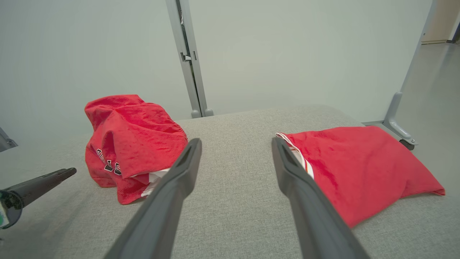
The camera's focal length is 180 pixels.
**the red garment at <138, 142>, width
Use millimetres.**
approximately 169 millimetres

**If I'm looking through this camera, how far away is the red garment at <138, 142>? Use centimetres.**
approximately 26.6 centimetres

